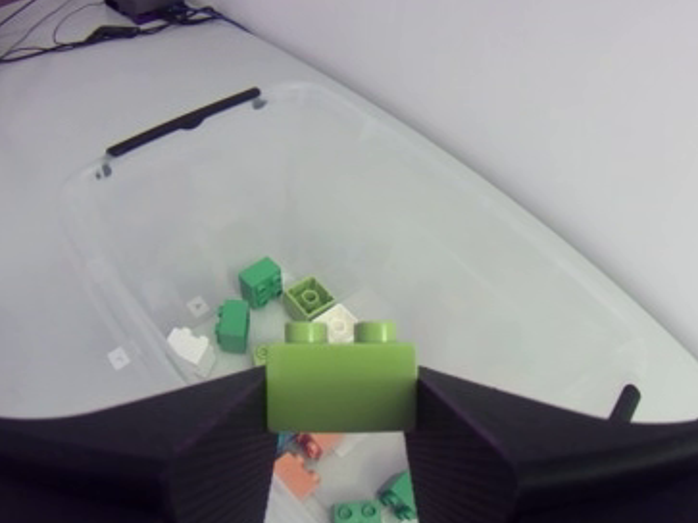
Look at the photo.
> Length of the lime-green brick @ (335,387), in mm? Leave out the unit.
32
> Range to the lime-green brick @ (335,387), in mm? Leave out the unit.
91
